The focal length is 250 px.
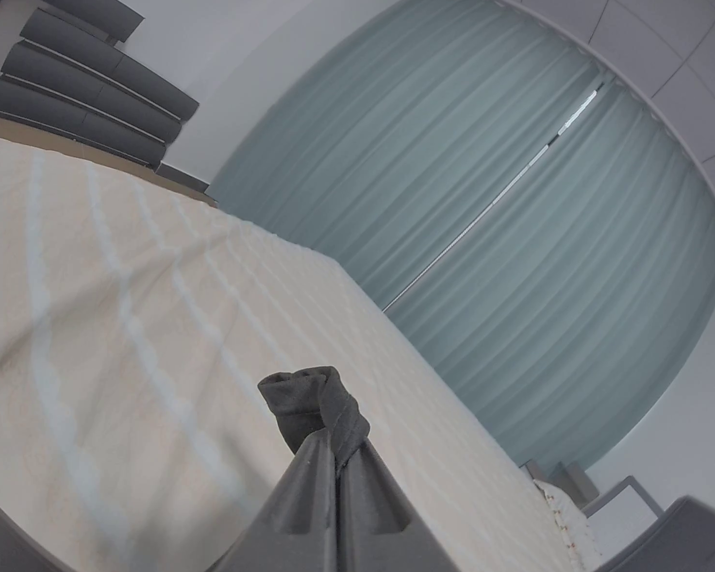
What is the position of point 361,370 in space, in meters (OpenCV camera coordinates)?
(0.009, 0.146, 0.423)

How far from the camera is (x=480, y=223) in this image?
1.293 m

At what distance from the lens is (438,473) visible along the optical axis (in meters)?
0.335

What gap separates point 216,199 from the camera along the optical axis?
5.808 ft

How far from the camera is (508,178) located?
4.155ft

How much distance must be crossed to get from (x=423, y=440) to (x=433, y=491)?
0.362ft

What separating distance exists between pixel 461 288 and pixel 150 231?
1.324m

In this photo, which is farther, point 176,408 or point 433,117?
point 433,117

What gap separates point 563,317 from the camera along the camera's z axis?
1169 mm

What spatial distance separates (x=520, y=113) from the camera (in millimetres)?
1234

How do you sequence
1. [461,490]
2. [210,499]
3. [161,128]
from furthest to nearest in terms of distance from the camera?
[161,128] → [461,490] → [210,499]

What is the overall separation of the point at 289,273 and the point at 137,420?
437 mm

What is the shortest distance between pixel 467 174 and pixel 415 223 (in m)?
0.423

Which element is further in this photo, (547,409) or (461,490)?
(547,409)

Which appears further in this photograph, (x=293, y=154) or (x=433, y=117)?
(x=293, y=154)

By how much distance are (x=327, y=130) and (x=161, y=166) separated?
3.928 feet

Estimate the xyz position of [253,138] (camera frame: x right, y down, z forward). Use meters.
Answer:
(-0.761, -1.132, 1.677)

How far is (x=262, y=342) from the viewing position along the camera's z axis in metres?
0.270

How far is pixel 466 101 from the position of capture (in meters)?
1.319

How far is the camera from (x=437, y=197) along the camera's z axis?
1373 millimetres

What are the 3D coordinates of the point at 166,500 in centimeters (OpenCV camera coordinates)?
(-10.0, 11.3, 8.2)

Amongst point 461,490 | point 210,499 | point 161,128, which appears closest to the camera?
point 210,499

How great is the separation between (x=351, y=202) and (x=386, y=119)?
59.6 centimetres
